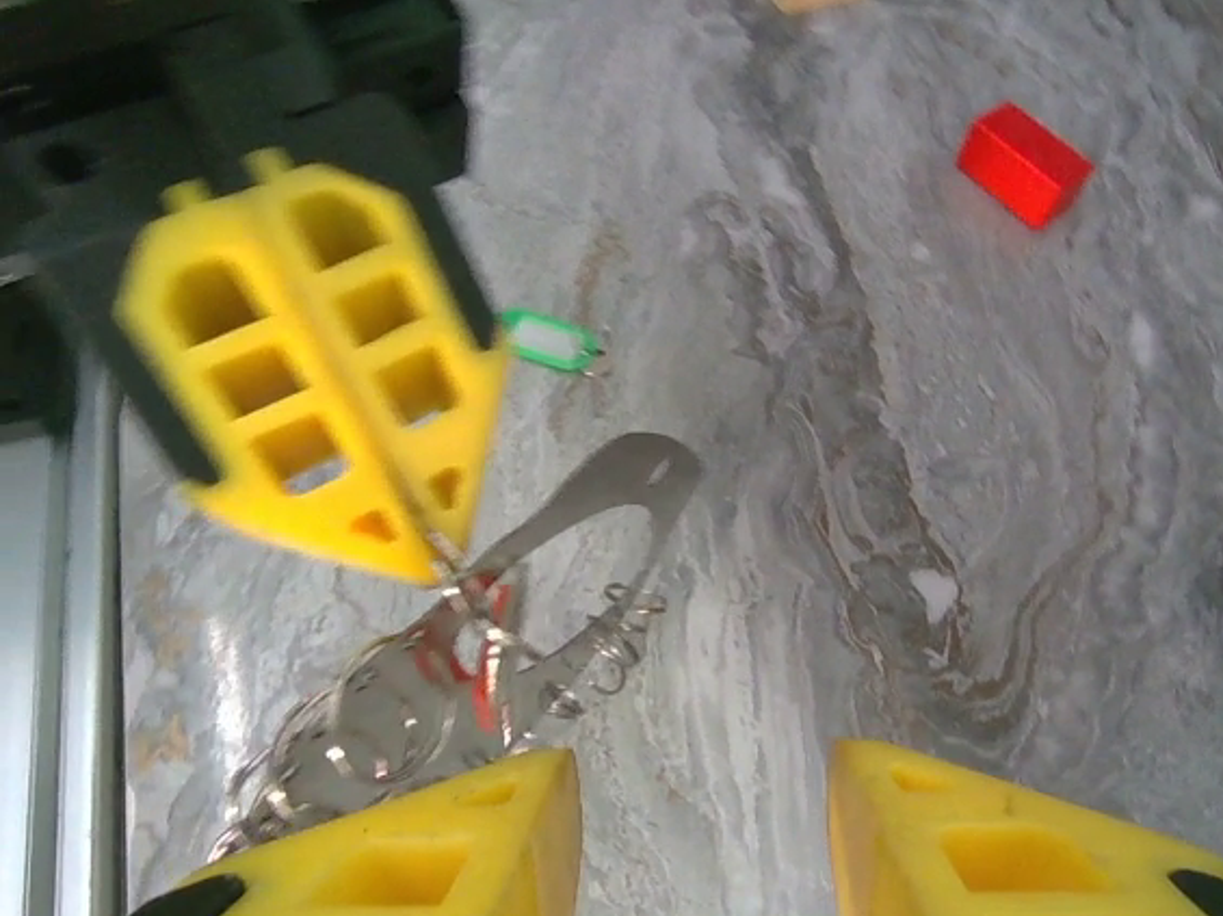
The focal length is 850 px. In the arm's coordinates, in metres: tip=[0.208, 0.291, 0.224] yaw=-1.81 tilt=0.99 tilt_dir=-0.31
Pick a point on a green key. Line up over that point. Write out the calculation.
Green key: pixel (548, 341)
Where the gripper would land: (634, 907)
Offset right in the picture ≈ -0.044 m
Offset up in the picture ≈ 0.218 m
Picture right, in the arm's axes = (cos(yaw), sin(yaw)) = (cos(-1.81), sin(-1.81)) = (-0.237, -0.972)
Picture up, in the arm's axes = (-sin(yaw), cos(yaw)) = (0.972, -0.237)
Move = offset right · picture right + offset up · picture up = -0.044 · (-0.237, -0.972) + 0.218 · (0.972, -0.237) = (0.222, -0.009) m
Goal = tip + move = (0.208, 0.291) + (0.222, -0.009) = (0.430, 0.282) m
Distance to move = √(0.222² + (-0.009)²) = 0.222 m
Lined up to begin with (within 0.02 m)? 0.222 ≥ 0.02, so no
